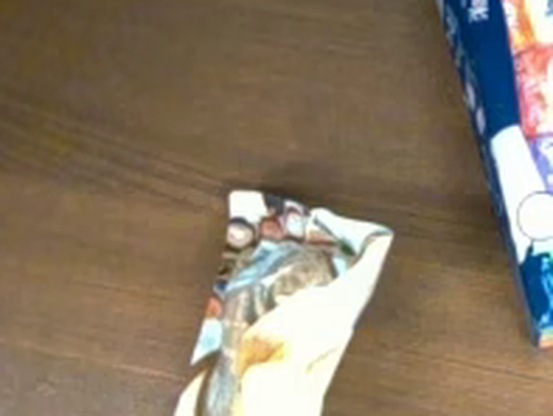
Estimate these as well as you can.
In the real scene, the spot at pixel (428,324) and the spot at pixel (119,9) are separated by 0.302 m, point to point.
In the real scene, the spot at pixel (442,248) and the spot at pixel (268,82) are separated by 0.160 m, point to point.
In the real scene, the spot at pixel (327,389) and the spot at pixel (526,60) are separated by 0.216 m, point to point.
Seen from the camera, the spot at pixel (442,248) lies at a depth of 0.535 m.
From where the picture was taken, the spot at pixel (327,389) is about 0.520 m away.
